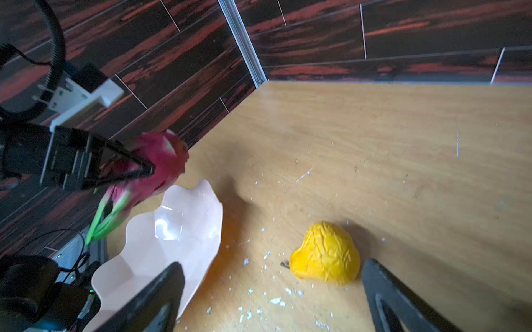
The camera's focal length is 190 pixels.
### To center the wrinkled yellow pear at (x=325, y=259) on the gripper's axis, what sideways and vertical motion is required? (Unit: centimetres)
right: 5.6 / down: 8.3

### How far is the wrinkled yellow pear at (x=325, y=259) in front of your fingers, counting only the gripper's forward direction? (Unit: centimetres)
7.2

